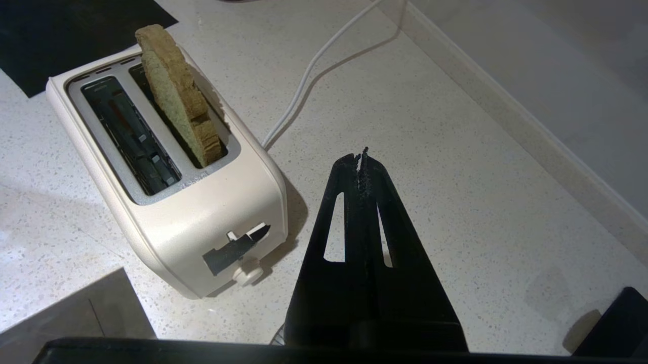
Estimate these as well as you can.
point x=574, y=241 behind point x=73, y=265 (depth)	13.9 centimeters
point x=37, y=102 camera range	43.6 centimeters
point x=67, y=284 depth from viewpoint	34.3 centimeters
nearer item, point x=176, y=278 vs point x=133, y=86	point x=176, y=278
